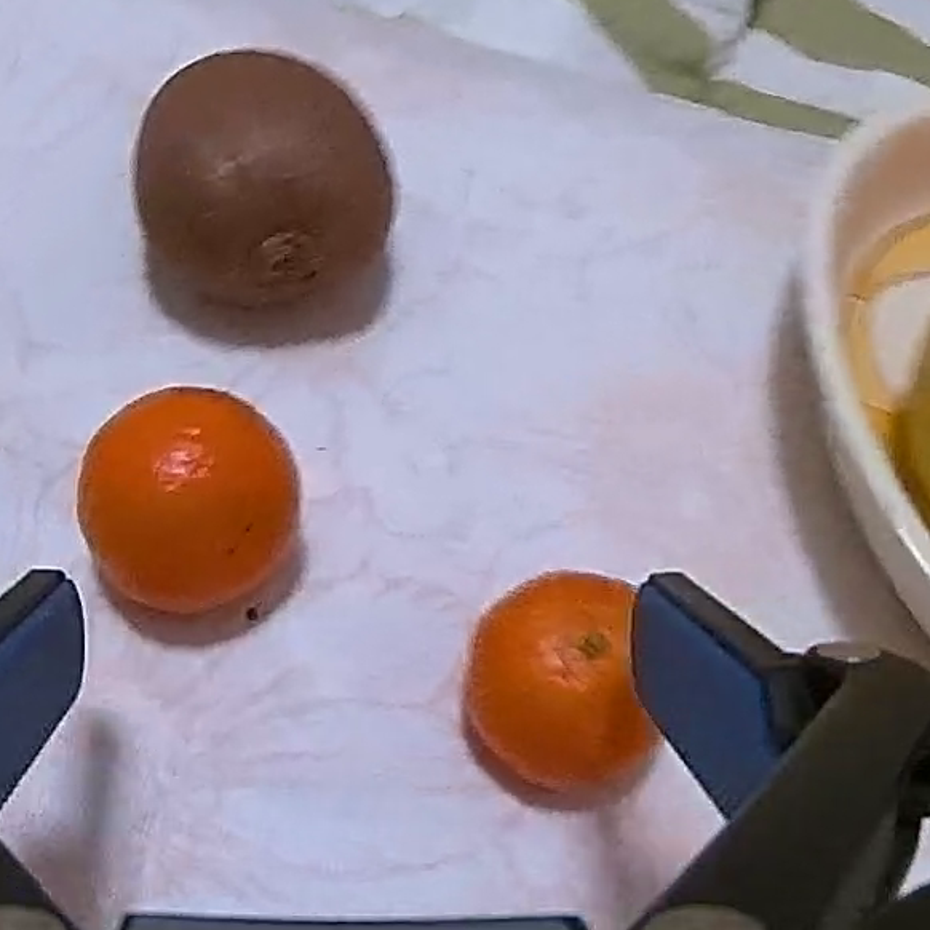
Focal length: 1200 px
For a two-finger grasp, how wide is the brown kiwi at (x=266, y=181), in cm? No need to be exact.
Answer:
Approximately 5 cm.
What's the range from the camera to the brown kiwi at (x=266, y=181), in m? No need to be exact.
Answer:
Roughly 0.23 m.
